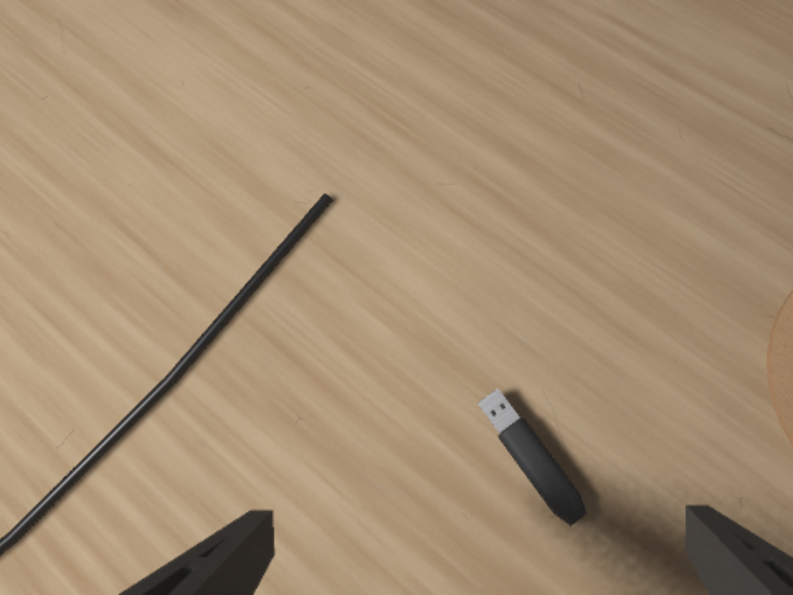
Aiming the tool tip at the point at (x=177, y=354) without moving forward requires 10.6 cm left and 1.3 cm up.
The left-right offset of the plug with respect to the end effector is 1.7 cm right.
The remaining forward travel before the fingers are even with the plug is 7.3 cm.
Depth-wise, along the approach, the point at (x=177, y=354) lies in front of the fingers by 10.7 cm.
